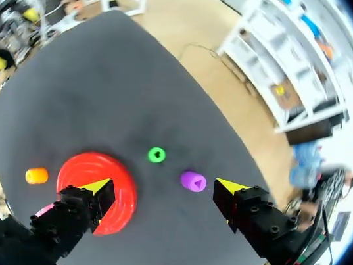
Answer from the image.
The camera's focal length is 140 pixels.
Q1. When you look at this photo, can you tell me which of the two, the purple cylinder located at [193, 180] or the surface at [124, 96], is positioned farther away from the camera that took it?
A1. the surface at [124, 96]

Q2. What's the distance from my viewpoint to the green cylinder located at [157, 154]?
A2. ~22.8 cm

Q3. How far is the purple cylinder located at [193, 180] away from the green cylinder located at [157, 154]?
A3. ~7.6 cm

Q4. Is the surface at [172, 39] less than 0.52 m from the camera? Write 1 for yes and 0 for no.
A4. 0

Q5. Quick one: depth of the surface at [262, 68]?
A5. ~101.4 cm

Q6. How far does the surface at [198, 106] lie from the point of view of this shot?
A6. ~31.7 cm

